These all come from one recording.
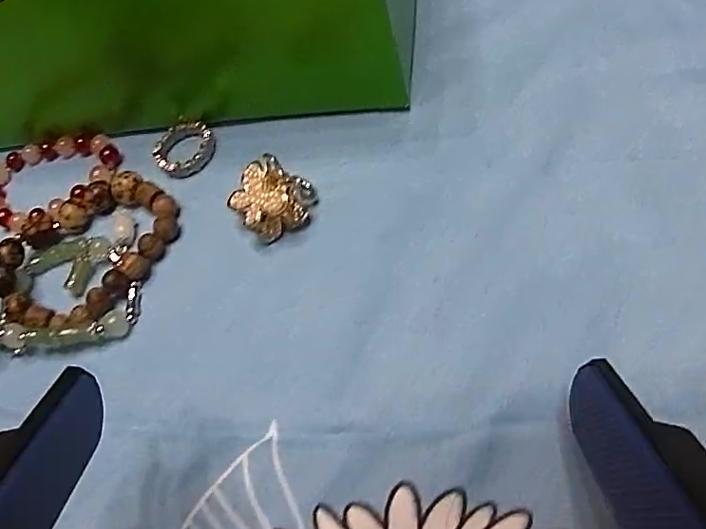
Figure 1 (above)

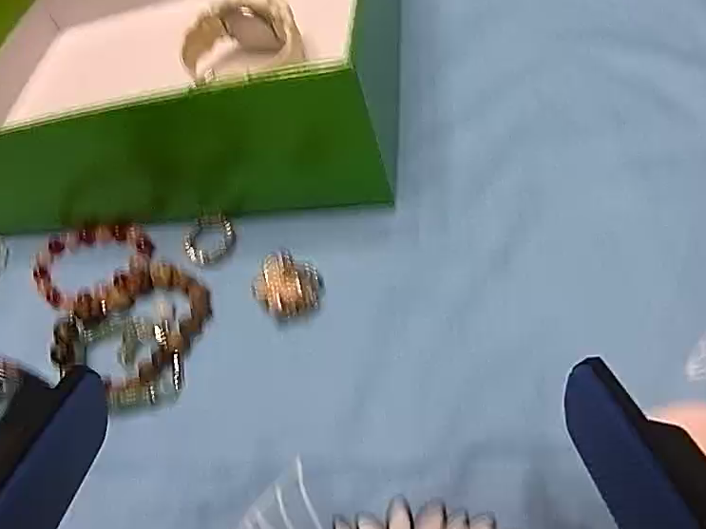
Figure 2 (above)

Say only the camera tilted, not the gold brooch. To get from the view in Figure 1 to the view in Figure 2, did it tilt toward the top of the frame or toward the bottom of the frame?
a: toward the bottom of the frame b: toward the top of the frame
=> b
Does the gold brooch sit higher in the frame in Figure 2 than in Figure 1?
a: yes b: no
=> b
